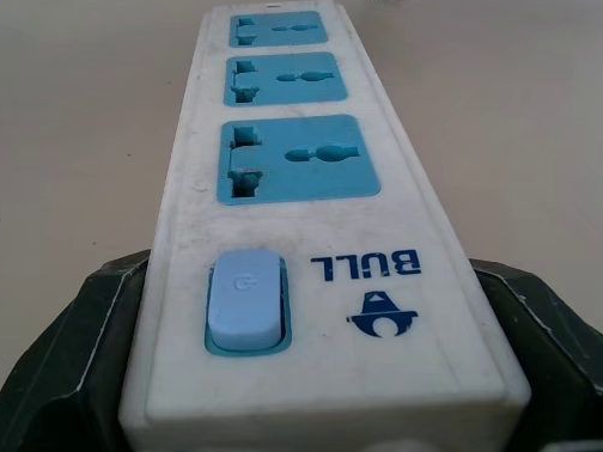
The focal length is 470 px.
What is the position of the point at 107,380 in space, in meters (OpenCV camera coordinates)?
(-0.026, 0.020, 0.060)

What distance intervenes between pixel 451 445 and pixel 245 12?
162 millimetres

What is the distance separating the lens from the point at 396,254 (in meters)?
0.080

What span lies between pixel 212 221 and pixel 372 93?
0.063m

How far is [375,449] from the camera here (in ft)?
0.214

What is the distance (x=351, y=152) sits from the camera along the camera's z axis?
0.107 metres

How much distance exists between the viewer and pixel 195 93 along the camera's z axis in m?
0.128

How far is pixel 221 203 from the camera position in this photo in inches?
3.57

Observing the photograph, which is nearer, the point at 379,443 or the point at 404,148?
the point at 379,443

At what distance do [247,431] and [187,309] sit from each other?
0.066ft

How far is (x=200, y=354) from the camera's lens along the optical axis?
0.066 m

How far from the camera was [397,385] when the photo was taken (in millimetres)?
64

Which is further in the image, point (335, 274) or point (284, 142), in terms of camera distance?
point (284, 142)

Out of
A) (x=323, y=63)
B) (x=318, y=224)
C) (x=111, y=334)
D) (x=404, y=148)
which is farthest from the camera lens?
(x=323, y=63)

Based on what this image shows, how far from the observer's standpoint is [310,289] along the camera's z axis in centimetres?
7.4

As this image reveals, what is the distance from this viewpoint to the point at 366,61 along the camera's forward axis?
0.142m

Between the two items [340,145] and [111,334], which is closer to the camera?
[111,334]

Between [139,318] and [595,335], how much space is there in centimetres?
6.5

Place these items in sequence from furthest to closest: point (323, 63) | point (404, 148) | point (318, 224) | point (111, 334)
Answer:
1. point (323, 63)
2. point (404, 148)
3. point (318, 224)
4. point (111, 334)

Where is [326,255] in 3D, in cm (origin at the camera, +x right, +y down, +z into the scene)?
(0.4, 0.5, 8.0)

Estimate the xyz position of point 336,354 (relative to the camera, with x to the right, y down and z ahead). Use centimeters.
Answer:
(0.5, 1.8, 6.6)

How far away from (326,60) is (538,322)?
0.326 ft

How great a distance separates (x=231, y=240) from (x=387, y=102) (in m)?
0.063
